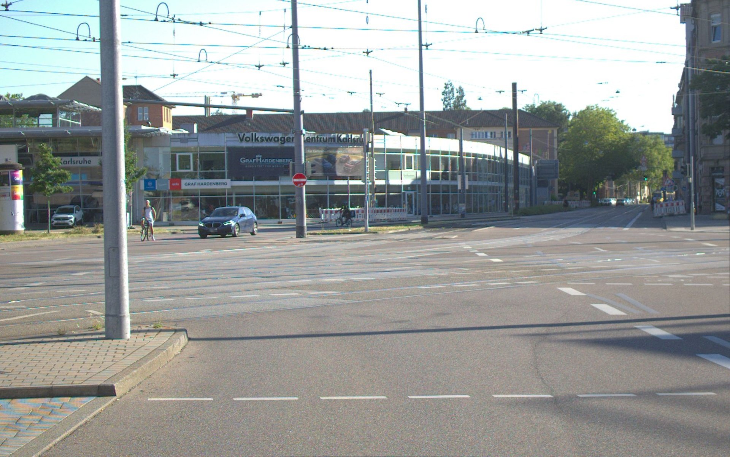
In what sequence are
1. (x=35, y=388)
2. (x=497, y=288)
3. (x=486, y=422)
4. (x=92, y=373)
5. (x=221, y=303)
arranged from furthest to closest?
(x=497, y=288), (x=221, y=303), (x=92, y=373), (x=35, y=388), (x=486, y=422)

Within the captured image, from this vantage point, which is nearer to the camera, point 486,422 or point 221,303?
point 486,422

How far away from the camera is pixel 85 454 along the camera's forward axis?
8.06m

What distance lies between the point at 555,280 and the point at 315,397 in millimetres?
14207

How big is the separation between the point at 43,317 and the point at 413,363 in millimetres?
7111

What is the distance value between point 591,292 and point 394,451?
13830 millimetres

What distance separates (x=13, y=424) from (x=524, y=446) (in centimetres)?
354

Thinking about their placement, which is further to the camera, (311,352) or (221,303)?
(221,303)

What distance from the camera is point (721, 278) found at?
2483cm

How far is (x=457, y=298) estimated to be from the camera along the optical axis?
20425 mm

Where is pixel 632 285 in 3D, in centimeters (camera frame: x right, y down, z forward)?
(483, 109, 2334)

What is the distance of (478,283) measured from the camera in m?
23.6

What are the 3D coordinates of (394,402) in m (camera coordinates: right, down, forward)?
(0.25, 1.41, 10.36)

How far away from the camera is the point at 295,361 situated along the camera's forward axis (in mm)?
13027

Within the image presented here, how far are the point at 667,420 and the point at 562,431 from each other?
1041 mm

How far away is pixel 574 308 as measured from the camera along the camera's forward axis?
746 inches

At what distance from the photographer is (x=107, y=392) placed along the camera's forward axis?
10160mm

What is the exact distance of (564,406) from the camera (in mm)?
10222

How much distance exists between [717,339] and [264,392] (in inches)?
261

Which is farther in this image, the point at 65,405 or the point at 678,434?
the point at 65,405

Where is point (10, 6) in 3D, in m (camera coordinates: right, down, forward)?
(-6.93, -4.25, 25.69)

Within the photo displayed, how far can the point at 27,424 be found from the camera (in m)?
8.98

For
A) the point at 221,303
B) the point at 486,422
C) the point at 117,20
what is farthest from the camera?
the point at 221,303
